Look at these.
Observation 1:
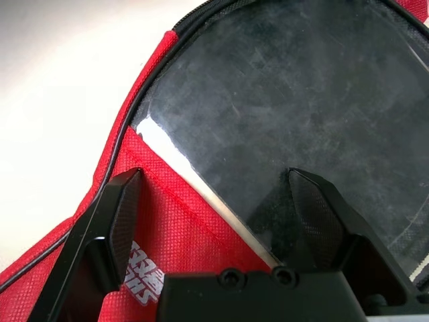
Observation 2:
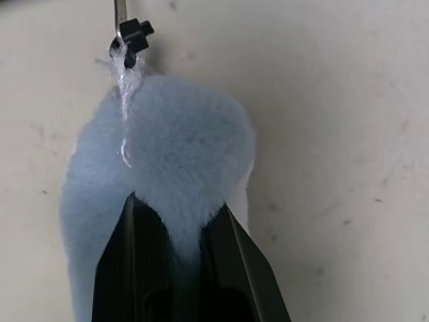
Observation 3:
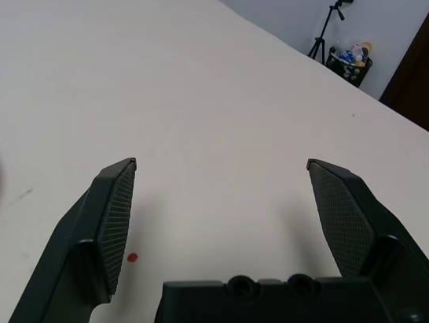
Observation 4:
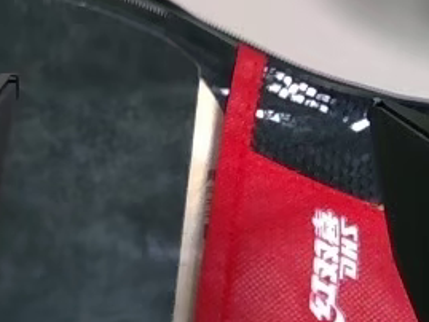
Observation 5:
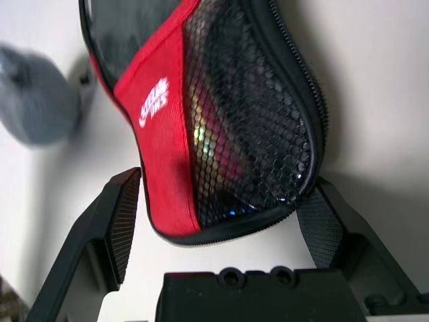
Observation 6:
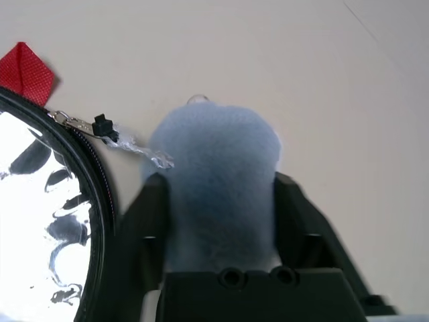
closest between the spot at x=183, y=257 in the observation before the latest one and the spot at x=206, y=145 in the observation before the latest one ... spot at x=206, y=145 in the observation before the latest one
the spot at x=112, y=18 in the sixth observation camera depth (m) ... 0.179
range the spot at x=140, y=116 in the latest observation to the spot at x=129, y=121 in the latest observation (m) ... 0.008
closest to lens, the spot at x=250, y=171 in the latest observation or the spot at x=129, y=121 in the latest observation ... spot at x=250, y=171 in the latest observation
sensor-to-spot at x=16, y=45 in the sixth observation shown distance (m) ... 0.156
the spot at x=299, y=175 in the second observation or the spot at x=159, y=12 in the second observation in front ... spot at x=159, y=12 in the second observation
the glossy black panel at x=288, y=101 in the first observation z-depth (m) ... 0.144
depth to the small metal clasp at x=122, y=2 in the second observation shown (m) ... 0.154
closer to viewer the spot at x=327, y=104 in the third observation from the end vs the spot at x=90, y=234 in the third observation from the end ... spot at x=90, y=234 in the third observation from the end
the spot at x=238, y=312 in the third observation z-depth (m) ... 0.061
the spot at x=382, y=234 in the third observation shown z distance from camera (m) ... 0.086
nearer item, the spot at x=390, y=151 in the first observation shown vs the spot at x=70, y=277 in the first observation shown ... spot at x=70, y=277 in the first observation shown
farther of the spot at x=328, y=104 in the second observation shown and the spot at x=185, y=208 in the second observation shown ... spot at x=328, y=104 in the second observation shown
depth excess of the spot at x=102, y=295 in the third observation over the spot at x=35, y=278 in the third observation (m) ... 0.020
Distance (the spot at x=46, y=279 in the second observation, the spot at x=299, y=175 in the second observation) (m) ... 0.120
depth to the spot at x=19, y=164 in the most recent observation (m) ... 0.152
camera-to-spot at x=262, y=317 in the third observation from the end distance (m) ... 0.201
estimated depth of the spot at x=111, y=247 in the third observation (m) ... 0.090
